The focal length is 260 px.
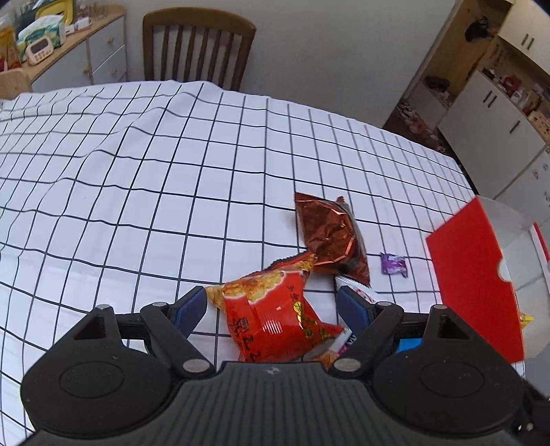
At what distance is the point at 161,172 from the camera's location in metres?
0.264

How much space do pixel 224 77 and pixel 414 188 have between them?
0.786 metres

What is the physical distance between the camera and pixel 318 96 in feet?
3.341

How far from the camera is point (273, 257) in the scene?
24.4 centimetres

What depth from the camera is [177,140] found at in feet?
0.963

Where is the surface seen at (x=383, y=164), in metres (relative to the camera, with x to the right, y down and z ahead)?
(0.176, -0.103, 0.374)

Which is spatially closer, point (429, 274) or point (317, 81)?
point (429, 274)

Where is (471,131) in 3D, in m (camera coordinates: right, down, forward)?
(1.660, -0.818, 1.555)

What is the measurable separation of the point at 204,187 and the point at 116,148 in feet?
0.421

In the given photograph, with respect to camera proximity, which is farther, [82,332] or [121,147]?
[121,147]

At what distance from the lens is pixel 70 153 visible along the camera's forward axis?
0.244 m

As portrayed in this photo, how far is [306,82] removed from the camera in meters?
0.953

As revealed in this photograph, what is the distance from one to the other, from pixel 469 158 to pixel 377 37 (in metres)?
1.510

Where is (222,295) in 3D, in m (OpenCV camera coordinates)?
(-0.035, 0.047, 0.174)

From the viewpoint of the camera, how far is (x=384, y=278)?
0.867 ft

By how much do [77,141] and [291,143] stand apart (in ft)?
0.979

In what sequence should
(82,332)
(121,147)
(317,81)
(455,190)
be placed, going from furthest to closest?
(317,81), (455,190), (121,147), (82,332)

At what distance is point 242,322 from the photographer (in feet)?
0.530

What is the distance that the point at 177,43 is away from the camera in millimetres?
722

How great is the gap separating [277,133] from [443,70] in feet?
9.430

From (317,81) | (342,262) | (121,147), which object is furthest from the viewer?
(317,81)

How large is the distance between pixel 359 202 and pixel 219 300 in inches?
8.55

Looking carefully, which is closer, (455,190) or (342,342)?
(342,342)
